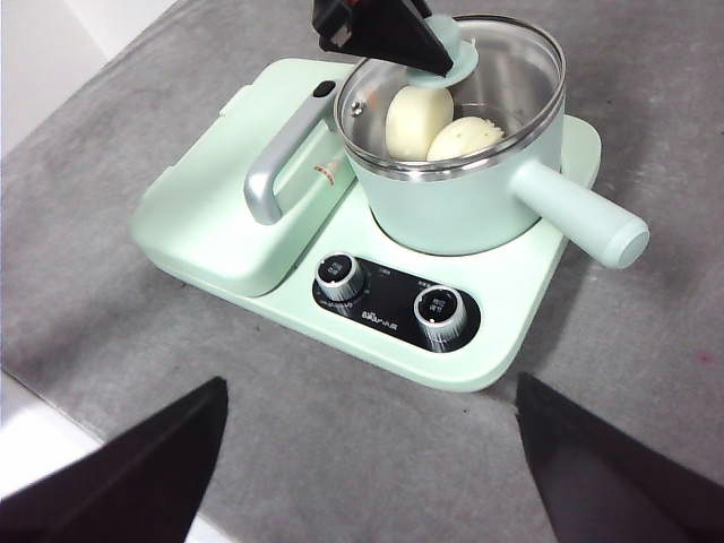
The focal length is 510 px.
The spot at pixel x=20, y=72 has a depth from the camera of 51.9 inches.
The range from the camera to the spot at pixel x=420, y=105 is 14.6 inches.
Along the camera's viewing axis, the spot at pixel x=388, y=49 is 12.7 inches out.
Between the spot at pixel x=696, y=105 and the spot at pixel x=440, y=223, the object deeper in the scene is the spot at pixel x=696, y=105.
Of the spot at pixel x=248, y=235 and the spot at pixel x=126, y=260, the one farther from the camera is the spot at pixel x=126, y=260.
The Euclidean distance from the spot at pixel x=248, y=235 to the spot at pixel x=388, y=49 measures 6.9 inches.
